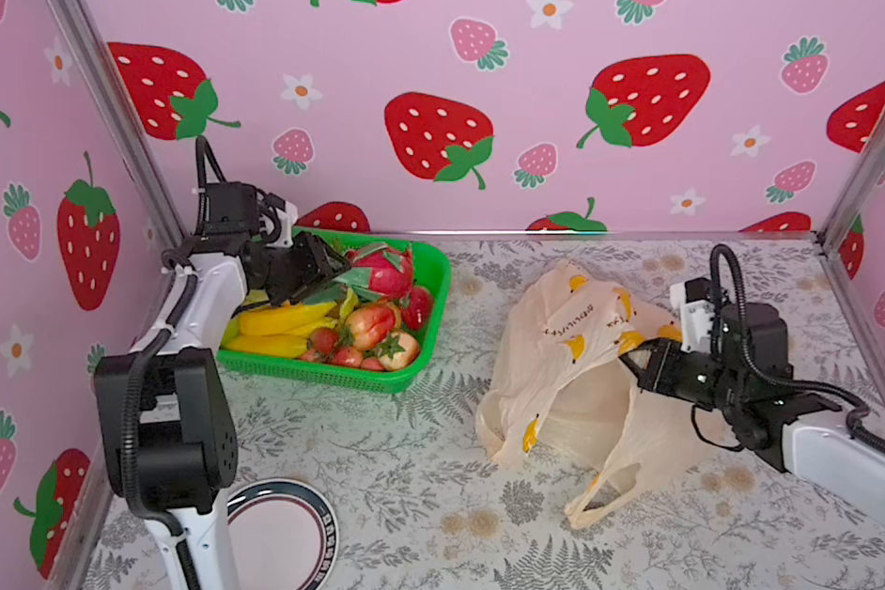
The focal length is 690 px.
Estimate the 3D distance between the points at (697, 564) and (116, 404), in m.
0.70
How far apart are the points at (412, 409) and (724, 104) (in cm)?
68.1
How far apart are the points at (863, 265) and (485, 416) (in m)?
0.77
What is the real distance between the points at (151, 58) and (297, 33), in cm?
22.1
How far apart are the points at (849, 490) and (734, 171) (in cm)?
71.9
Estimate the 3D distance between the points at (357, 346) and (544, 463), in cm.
31.4
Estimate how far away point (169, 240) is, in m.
1.25
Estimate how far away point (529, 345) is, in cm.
94.8
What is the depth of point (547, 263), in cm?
121.0
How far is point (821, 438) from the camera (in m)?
0.61
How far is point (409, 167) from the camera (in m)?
1.17
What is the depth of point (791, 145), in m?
1.14
